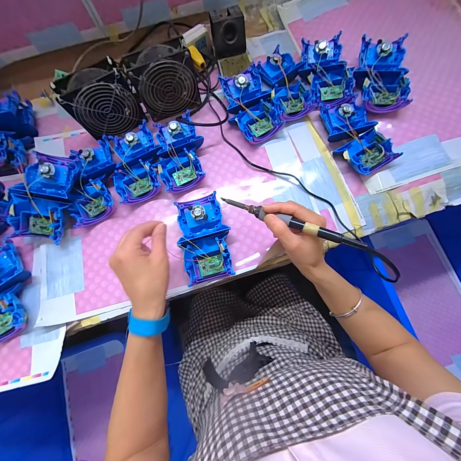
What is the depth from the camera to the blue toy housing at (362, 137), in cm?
41.4
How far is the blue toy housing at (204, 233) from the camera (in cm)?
38.0
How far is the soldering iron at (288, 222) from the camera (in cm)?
29.0
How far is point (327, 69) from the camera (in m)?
0.427
